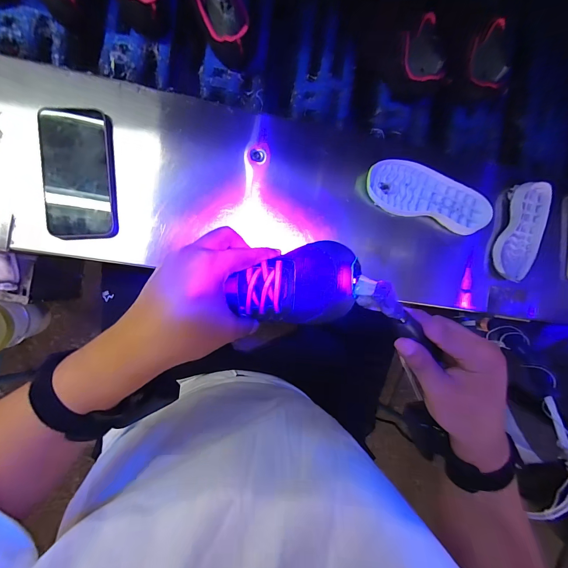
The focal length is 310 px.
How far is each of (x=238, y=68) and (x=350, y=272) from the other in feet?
1.389

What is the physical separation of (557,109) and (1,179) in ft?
2.960

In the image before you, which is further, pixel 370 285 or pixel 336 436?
pixel 336 436

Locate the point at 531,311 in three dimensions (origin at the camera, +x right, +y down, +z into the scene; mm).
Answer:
(422, 47, 531)

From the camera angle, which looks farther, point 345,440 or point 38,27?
point 38,27

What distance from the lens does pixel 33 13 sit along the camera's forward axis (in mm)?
432

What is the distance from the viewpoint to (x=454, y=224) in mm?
490

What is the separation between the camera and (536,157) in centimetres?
56.2

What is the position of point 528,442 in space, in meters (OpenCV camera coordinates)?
(0.501, 0.324, 0.639)

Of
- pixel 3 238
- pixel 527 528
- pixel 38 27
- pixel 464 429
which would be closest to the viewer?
pixel 464 429

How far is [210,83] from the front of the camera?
47.3 cm

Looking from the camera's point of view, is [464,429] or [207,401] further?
[207,401]

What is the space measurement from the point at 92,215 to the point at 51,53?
0.256m

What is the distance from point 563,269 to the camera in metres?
0.552

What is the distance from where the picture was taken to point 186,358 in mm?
251

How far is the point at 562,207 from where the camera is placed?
55.8 centimetres

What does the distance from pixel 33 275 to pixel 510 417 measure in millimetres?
948

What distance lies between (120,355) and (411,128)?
0.582m

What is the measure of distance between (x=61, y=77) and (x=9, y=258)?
25.2cm

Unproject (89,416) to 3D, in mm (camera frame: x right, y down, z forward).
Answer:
(-148, 101, 238)

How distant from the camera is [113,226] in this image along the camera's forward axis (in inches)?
16.38

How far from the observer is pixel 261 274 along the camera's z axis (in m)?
0.281

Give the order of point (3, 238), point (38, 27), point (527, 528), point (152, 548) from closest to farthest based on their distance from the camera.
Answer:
1. point (152, 548)
2. point (527, 528)
3. point (3, 238)
4. point (38, 27)
